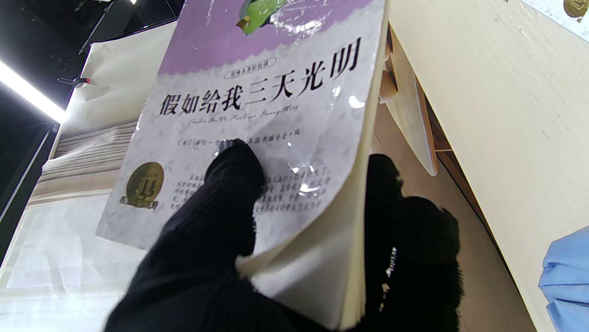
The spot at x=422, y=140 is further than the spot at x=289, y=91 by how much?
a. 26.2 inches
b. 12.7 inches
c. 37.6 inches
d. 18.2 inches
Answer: d. 18.2 inches
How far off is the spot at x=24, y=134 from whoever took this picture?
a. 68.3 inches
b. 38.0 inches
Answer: a. 68.3 inches
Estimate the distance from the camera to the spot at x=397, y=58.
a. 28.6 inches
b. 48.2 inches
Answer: a. 28.6 inches
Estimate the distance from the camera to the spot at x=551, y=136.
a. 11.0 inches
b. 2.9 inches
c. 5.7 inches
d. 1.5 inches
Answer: a. 11.0 inches
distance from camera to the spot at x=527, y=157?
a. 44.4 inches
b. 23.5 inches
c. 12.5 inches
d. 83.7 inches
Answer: c. 12.5 inches
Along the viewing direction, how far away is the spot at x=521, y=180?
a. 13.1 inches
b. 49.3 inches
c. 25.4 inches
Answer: a. 13.1 inches
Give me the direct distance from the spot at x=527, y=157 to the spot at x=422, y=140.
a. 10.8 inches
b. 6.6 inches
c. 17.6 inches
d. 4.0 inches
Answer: a. 10.8 inches
